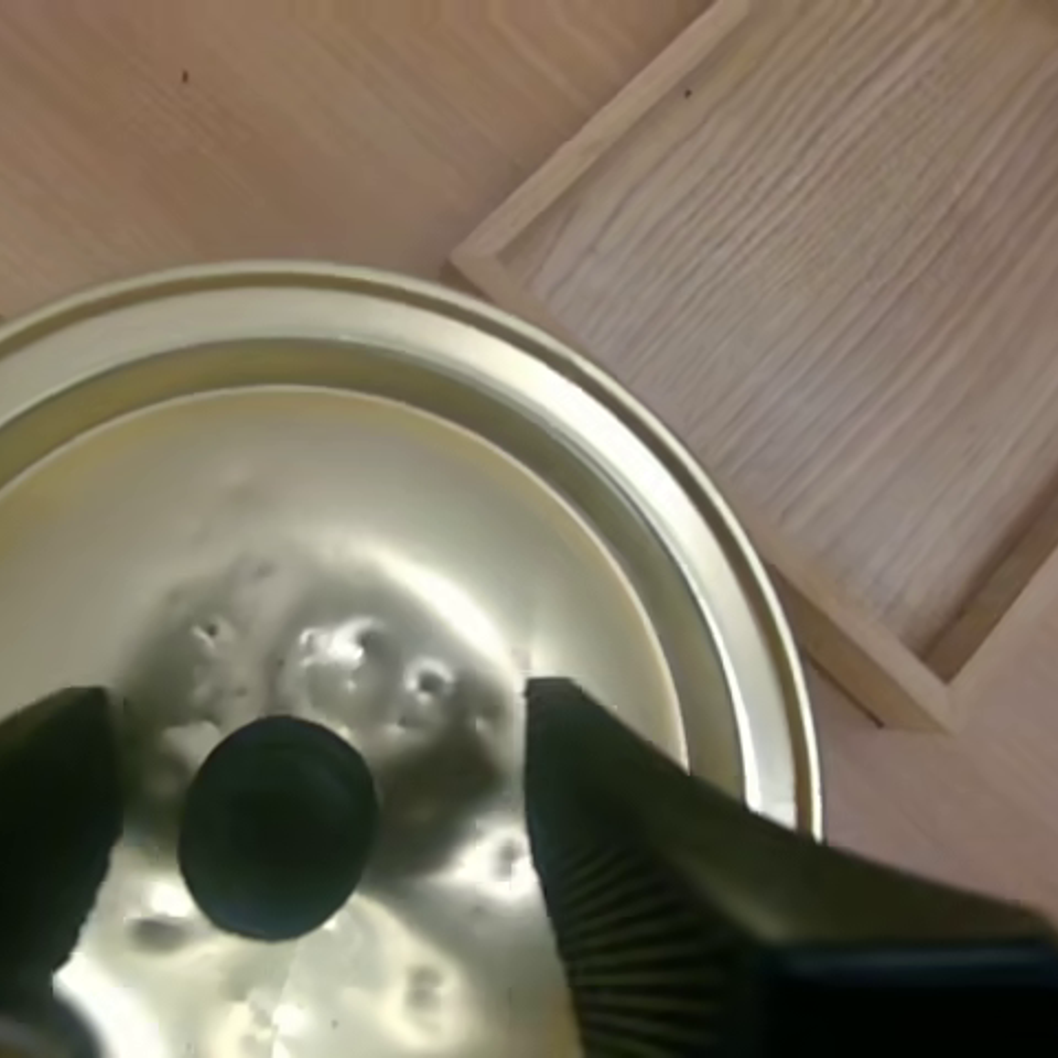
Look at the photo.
Operator: Taking depth into account, what's the distance between the lid at pixel (360, 505) and the knob at pixel (276, 821)? In cm, please. Round it. Just the number.
Robot: 5
Operator: Is the breadth of the knob smaller than 4.2 centimetres?
Robot: Yep
Operator: I'd like to know which is nearer the camera: the knob or the lid.
Robot: knob
